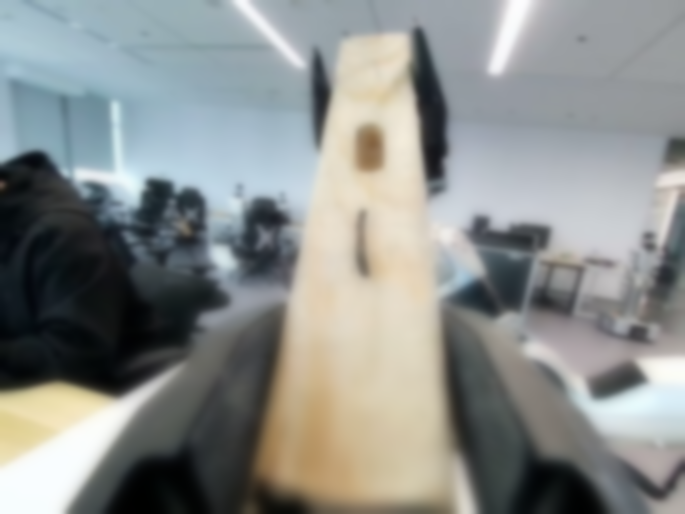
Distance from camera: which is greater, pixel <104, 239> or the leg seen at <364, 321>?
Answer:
Given pixel <104, 239> and the leg seen at <364, 321>, the farther one from the lens is pixel <104, 239>.
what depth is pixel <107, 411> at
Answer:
Along the camera's viewing axis, pixel <107, 411> is 51.5 cm out.
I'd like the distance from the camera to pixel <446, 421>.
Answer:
From the lens, pixel <446, 421> is about 7.2 cm away.
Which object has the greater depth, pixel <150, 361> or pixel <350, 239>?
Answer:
Between pixel <350, 239> and pixel <150, 361>, the one that lies farther from the camera is pixel <150, 361>.
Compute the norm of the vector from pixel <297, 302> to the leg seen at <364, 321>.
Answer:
Straight-line distance, pixel <297, 302> to the leg seen at <364, 321>: 1.9 cm.
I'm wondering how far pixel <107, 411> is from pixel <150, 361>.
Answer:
Straight-line distance, pixel <150, 361> to pixel <107, 411>: 28.4 cm.
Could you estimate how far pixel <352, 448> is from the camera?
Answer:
Pixel <352, 448> sits 7.2 cm from the camera.
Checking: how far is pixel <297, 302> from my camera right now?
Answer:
In this image, the depth of pixel <297, 302> is roughly 8.9 cm.
